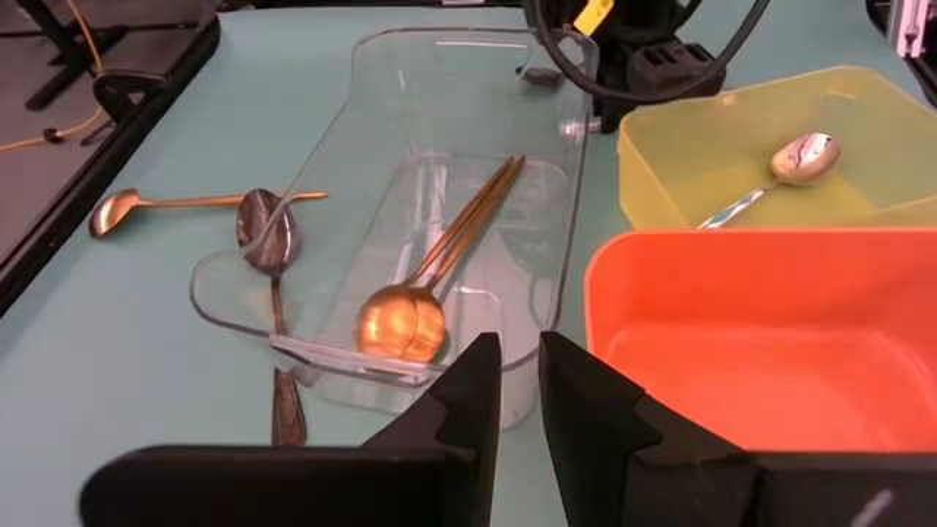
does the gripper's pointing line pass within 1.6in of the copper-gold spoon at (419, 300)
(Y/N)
N.
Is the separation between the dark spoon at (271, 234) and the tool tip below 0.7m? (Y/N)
Y.
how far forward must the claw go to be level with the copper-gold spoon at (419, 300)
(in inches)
In the gripper's forward direction, the gap from the tips to the copper-gold spoon at (419, 300) measures 6.7in.
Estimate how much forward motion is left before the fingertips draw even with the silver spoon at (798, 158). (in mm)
The silver spoon at (798, 158) lies ahead of the gripper tips, along the gripper axis, by 251mm.
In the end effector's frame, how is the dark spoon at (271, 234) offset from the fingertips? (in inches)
In the end effector's own frame, reaching the dark spoon at (271, 234) takes a move of 6.4in to the left, 1.7in down and 9.6in forward.
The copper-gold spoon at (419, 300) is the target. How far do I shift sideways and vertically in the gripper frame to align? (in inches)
In the end effector's frame, pointing the fingers straight at the copper-gold spoon at (419, 300) calls for a shift of 1.7in to the left and 2.5in down.
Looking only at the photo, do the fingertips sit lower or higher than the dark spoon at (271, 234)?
In the photo, the fingertips appear lower than the dark spoon at (271, 234).
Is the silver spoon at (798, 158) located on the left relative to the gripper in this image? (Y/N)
N.
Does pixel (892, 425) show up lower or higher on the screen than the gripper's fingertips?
Pixel (892, 425) is lower in the image.
